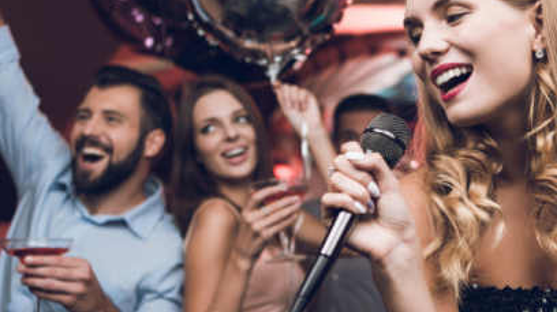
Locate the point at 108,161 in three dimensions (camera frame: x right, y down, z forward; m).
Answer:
(-0.46, 0.02, 2.63)

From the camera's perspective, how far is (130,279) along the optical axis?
8.36 feet

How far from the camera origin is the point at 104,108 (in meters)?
2.69

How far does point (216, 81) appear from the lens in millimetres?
2901

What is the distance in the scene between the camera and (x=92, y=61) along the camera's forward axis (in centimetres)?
585

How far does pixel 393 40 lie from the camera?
6.82m

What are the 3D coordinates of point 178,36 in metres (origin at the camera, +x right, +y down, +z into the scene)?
(-0.35, -0.43, 3.42)

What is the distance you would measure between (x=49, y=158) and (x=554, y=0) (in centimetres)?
161

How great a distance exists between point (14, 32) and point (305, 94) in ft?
10.0

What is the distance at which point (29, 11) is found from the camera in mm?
5333

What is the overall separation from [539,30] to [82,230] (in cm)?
147

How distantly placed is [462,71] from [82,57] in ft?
15.1

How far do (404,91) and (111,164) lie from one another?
4.26 meters

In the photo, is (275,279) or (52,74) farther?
(52,74)

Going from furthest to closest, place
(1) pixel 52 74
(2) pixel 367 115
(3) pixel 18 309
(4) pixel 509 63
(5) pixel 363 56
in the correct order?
(5) pixel 363 56
(1) pixel 52 74
(2) pixel 367 115
(3) pixel 18 309
(4) pixel 509 63

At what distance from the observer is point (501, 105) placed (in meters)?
1.49

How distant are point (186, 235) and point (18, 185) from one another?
0.50 meters

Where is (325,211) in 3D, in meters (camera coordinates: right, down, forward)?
(0.06, 0.07, 1.23)

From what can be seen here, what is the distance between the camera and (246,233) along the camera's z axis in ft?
7.89

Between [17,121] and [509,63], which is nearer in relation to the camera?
[509,63]

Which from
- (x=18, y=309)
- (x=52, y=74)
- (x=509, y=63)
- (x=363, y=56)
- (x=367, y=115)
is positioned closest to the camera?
(x=509, y=63)

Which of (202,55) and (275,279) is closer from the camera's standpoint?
(275,279)

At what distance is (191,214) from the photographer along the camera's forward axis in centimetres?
294
